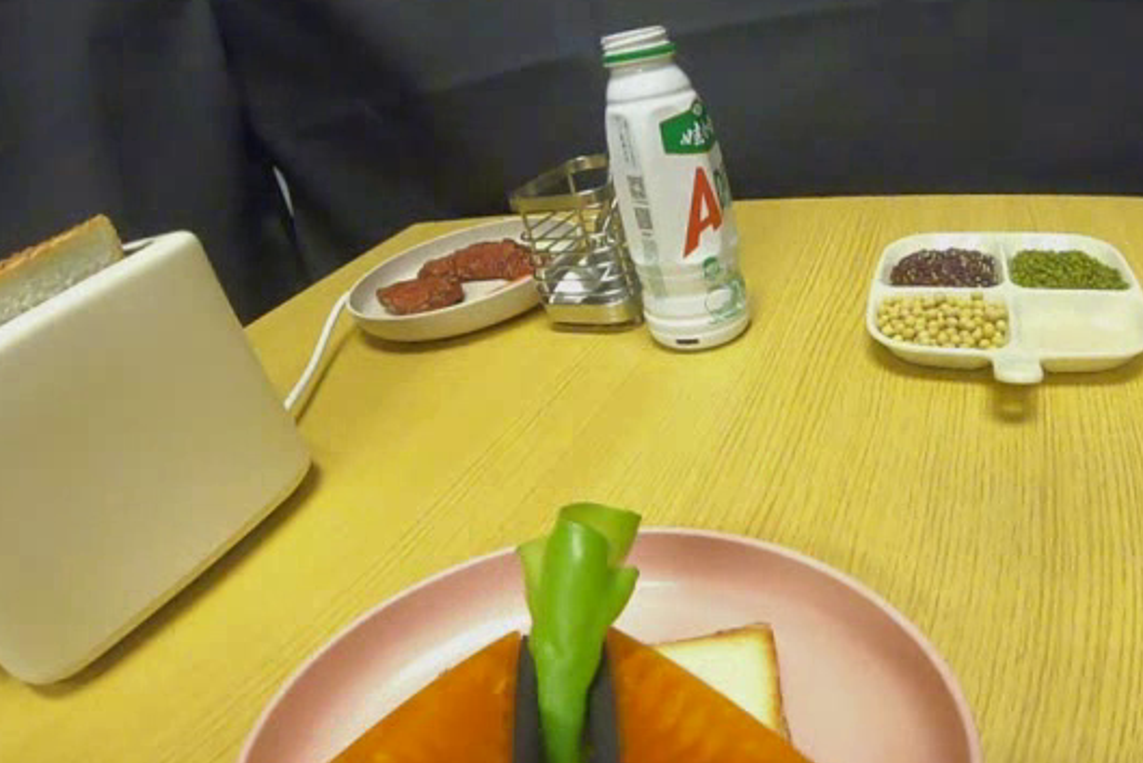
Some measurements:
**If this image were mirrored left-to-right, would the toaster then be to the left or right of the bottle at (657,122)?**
Right.

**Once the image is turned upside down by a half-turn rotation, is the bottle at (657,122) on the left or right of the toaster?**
Left.

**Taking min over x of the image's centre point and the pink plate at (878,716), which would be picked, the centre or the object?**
The centre.

